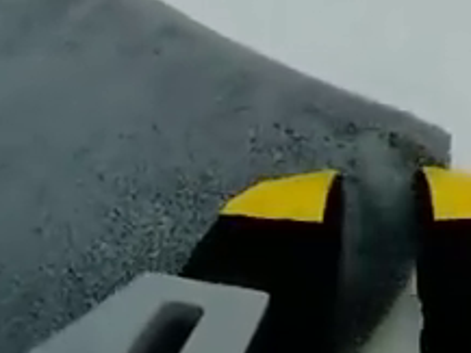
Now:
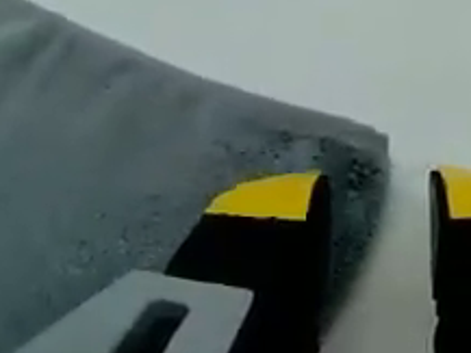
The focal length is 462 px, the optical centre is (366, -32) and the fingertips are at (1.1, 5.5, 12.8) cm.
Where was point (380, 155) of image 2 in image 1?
[443, 152]
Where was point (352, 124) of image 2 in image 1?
[419, 122]
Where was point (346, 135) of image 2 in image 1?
[416, 133]
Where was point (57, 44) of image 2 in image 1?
out of view
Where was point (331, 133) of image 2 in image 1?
[400, 129]
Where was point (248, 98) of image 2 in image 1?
[306, 80]
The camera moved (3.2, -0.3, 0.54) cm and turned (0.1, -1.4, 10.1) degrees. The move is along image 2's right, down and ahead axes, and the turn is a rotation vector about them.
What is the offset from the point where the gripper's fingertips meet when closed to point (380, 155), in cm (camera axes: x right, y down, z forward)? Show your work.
Same point in image 1: (443, 152)
Lens distortion: significant, but it mostly cancels in the depth
Without the rotation = (443, 152) rotated by (-0.1, 1.4, -10.1) degrees = (486, 136)
Disparity in x = 486 - 380 = 106 px
Pixels from centre = 486 - 366 = 120 px
Depth = (focal length * move right - pixels from centre * move ahead) / disparity = (462 * 3.2 - 120 * 0.54) / 106 = (1478.4 - 64.8) / 106 = 1413.6 / 106 = 13.3 cm
Right of the camera ≈ 0.4 cm
Down from the camera ≈ 5.8 cm
From the fingertips = (right, down, depth) - fingertips = (0.4, 5.8, 13.3) - (1.1, 5.5, 12.8) = (-0.7, 0.3, 0.5) cm
Between the fingers? maybe
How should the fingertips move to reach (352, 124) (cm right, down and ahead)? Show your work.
Same point in image 1: (419, 122)
Lens distortion: small
Without the rotation = (419, 122) rotated by (-0.1, 1.4, -10.1) degrees = (457, 111)
Disparity in x = 457 - 352 = 105 px
Pixels from centre = 457 - 366 = 91 px
Depth = (focal length * move right - pixels from centre * move ahead) / disparity = (462 * 3.2 - 91 * 0.54) / 105 = (1478.4 - 49.14) / 105 = 1429.26 / 105 = 13.6 cm
Right of the camera ≈ -0.4 cm
Down from the camera ≈ 4.8 cm
From the fingertips = (right, down, depth) - fingertips = (-0.4, 4.8, 13.6) - (1.1, 5.5, 12.8) = (-1.5, -0.7, 0.8) cm
Between the fingers? maybe
